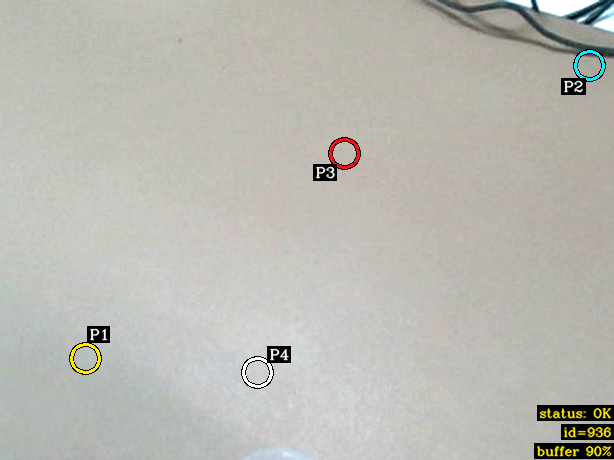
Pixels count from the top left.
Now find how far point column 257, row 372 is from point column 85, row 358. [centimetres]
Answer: 10
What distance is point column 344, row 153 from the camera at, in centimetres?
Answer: 38
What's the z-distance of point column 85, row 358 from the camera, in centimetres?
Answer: 37
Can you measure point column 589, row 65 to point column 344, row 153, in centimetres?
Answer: 13
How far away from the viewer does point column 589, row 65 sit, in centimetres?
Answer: 36
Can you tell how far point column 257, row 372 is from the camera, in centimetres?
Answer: 34
